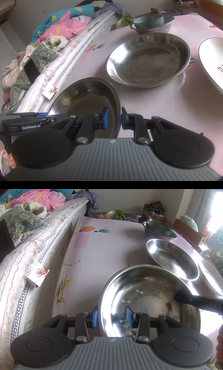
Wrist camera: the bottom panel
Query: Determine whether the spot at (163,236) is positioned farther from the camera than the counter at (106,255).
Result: yep
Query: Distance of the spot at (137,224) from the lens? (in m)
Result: around 0.48 m
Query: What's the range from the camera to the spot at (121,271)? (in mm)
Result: around 171 mm
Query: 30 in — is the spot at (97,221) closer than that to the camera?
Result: yep
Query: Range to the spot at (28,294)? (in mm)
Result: around 201 mm
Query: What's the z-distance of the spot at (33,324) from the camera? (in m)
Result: around 0.20 m
